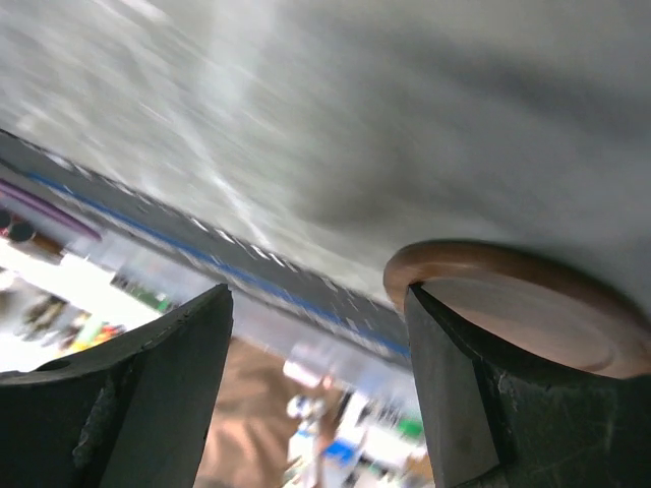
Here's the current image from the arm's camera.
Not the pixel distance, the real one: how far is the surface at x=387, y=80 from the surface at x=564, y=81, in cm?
Roughly 3 centimeters
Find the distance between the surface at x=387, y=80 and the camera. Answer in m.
Roughly 0.08 meters
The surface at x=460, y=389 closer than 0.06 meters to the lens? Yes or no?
No
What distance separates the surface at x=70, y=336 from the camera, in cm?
Roughly 230 centimeters
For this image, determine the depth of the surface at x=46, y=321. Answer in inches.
Roughly 91 inches
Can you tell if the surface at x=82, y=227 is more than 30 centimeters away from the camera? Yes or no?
Yes
